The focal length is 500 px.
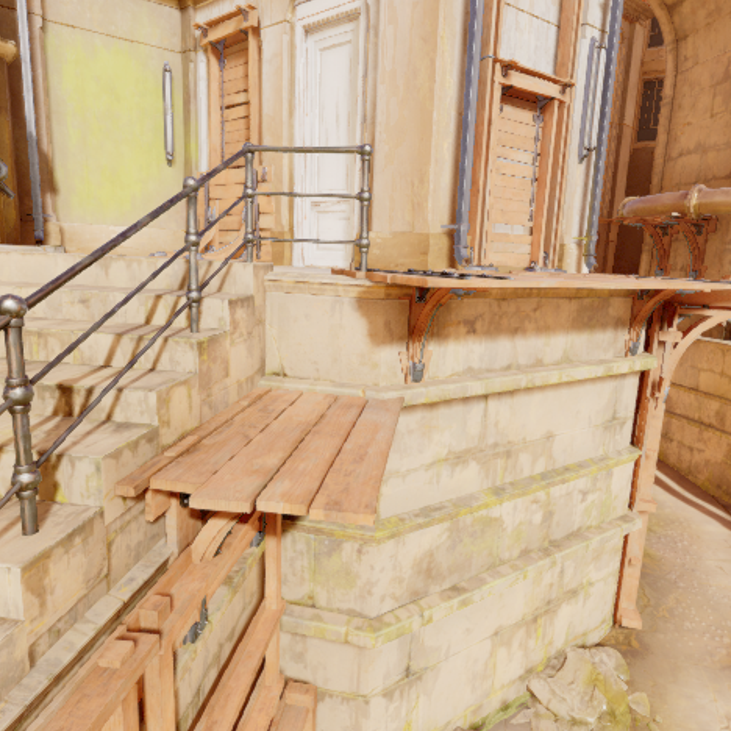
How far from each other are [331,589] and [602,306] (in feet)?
13.8

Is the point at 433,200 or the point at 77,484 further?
the point at 433,200

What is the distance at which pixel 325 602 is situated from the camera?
15.6 ft

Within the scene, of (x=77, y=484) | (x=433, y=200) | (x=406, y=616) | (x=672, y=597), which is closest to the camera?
(x=77, y=484)

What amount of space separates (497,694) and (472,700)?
424 mm

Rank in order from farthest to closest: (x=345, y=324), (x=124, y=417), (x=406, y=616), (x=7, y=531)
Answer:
(x=406, y=616)
(x=345, y=324)
(x=124, y=417)
(x=7, y=531)

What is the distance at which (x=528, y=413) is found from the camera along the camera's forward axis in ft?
17.5

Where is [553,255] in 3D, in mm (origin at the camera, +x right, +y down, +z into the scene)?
(3043, -1784, 7851)

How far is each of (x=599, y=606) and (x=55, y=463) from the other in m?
6.94

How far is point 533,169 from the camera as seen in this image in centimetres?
751

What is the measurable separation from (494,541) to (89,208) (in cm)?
870

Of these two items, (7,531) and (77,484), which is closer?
(7,531)

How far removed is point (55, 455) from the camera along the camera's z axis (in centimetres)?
243

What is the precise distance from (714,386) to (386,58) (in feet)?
30.4

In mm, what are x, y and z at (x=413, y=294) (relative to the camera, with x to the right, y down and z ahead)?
(413, -610, 4200)

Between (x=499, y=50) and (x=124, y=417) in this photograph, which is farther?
(x=499, y=50)

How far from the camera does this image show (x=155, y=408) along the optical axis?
283 centimetres

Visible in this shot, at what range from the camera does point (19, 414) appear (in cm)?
209

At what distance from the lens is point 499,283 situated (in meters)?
3.53

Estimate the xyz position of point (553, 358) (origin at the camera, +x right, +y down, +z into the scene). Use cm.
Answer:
(207, -9, 538)

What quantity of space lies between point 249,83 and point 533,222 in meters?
5.32

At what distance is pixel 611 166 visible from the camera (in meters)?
20.5

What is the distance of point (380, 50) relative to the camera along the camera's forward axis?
21.5 ft
